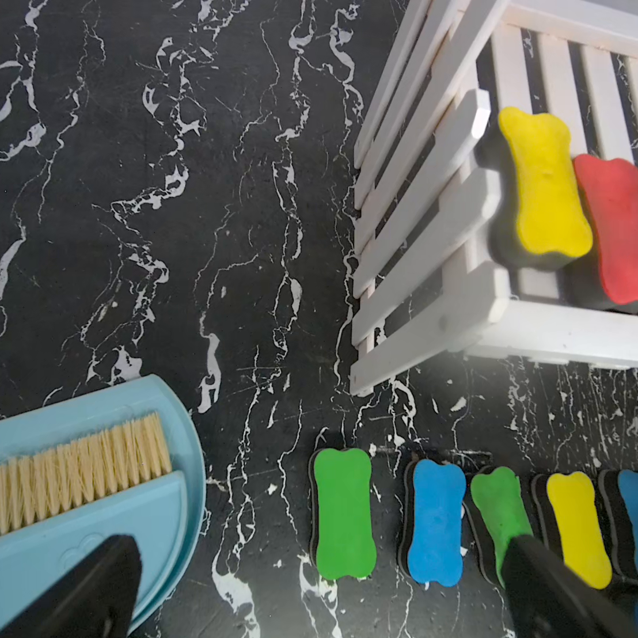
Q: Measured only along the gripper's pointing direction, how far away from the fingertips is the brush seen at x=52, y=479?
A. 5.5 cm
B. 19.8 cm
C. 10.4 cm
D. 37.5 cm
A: C.
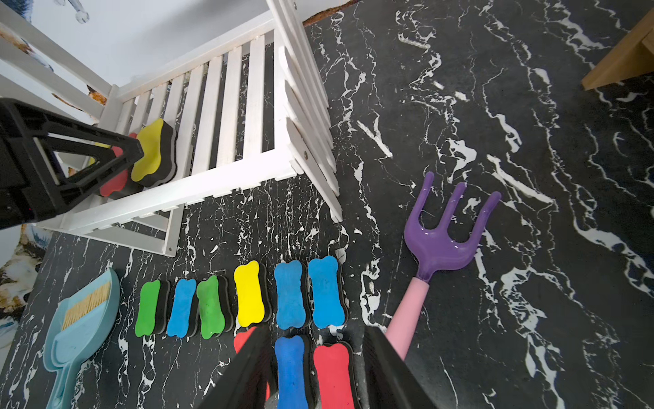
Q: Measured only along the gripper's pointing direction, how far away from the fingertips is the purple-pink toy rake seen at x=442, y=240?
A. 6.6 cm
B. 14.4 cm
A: B.
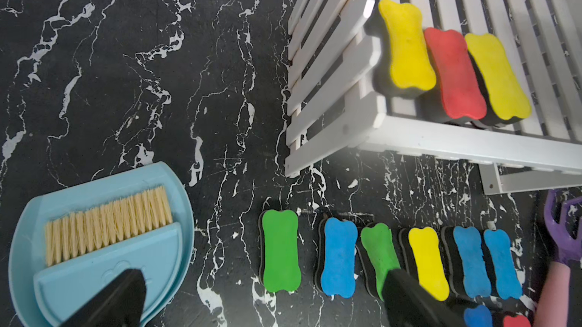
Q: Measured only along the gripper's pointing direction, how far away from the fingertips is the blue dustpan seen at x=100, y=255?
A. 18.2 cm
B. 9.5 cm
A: B.
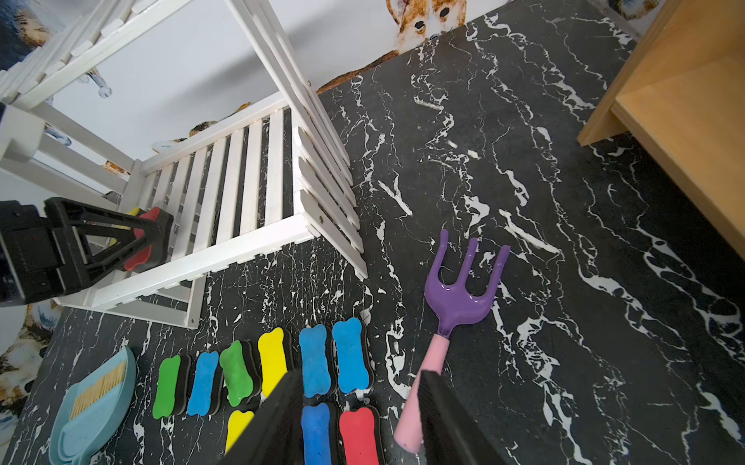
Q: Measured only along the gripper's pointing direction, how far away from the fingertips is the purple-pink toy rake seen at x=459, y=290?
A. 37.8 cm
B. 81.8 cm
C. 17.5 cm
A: C.
